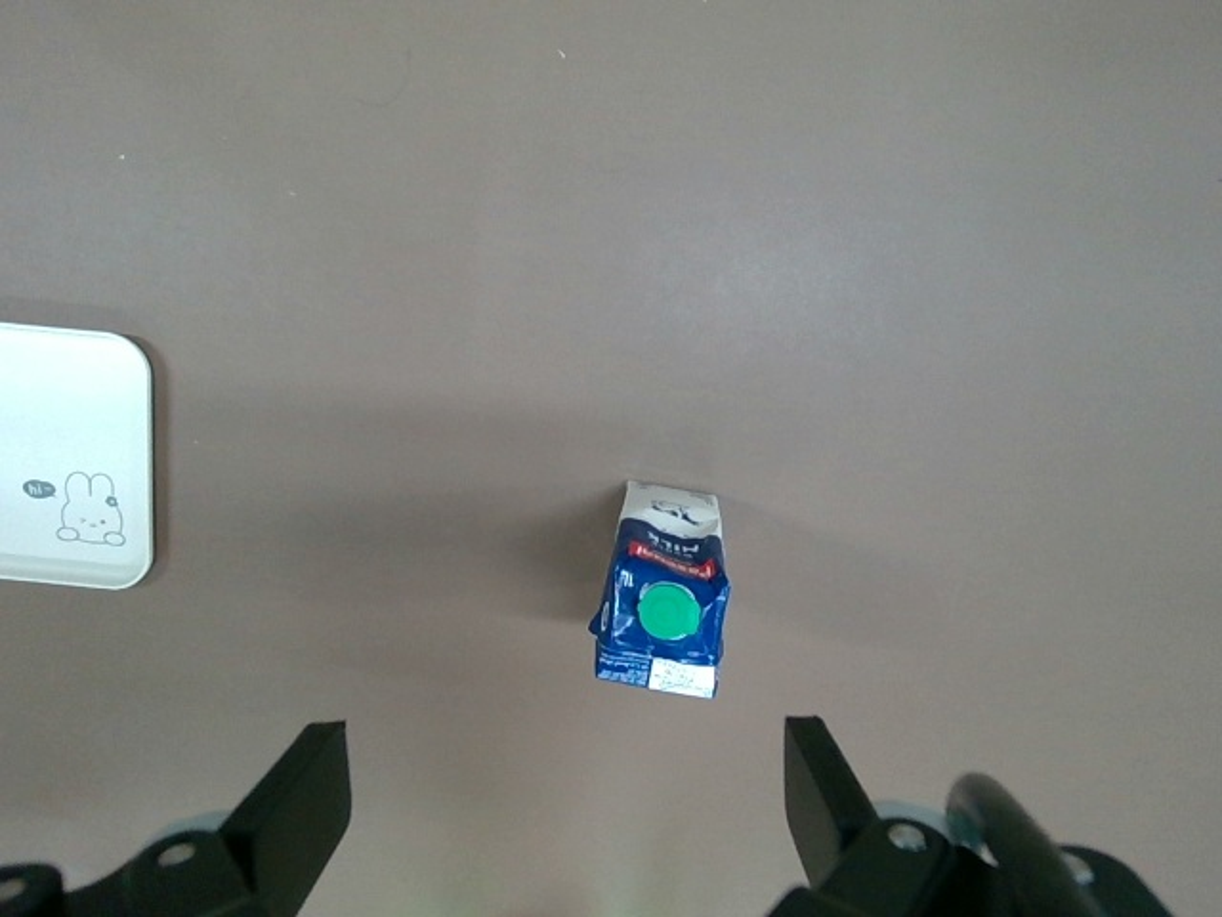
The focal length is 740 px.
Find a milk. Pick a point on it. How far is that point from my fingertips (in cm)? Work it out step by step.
Where the fingertips would meet: pixel (566, 730), depth ≈ 16.4 cm
Milk: pixel (659, 612), depth ≈ 42.0 cm
Ahead = object depth − fingertip depth = 42.0 − 16.4 = 25.6 cm
Right of the fingertips ≈ 3.6 cm
Down from the fingertips ≈ 2.6 cm
Total distance = √(ahead² + right² + down²) = √(25.6² + 3.6² + 2.6²) = 26.0 cm
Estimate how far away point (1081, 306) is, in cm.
57.6
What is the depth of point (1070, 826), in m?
0.652
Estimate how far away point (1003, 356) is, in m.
0.585
